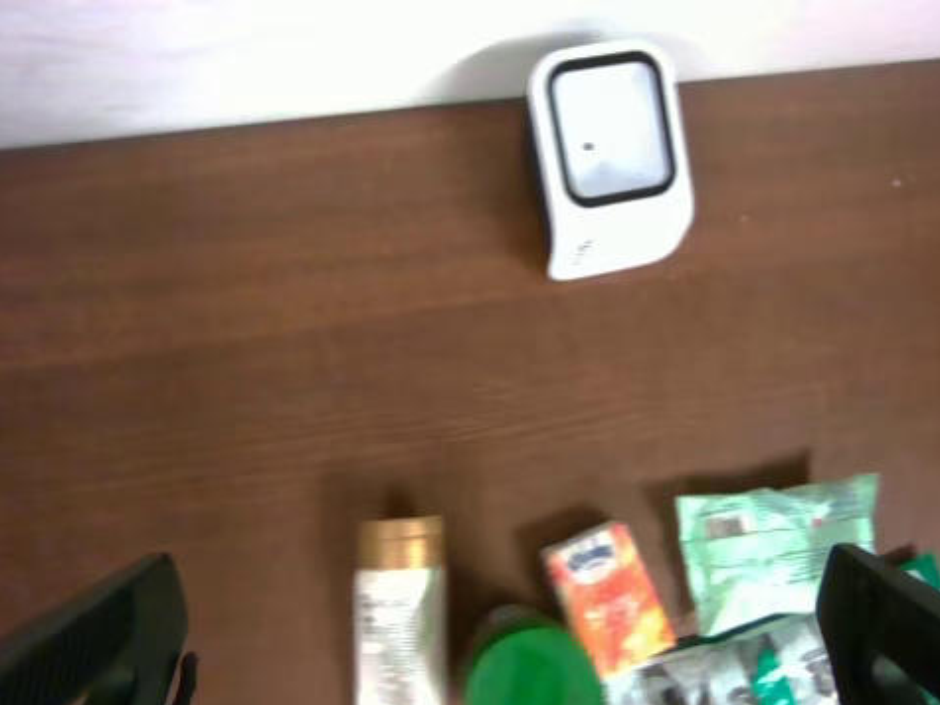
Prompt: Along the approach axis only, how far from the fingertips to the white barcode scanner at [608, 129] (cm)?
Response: 33.2 cm.

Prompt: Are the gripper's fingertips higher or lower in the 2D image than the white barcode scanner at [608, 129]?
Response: Lower.

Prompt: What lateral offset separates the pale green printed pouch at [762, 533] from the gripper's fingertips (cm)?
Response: Right: 15.5 cm.

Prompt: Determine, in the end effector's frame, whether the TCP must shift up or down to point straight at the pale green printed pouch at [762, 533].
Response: Down.

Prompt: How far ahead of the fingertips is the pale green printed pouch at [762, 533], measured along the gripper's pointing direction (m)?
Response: 0.231 m.

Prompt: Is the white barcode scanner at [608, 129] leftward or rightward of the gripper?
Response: Right.

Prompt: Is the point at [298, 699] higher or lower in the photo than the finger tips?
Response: Lower.

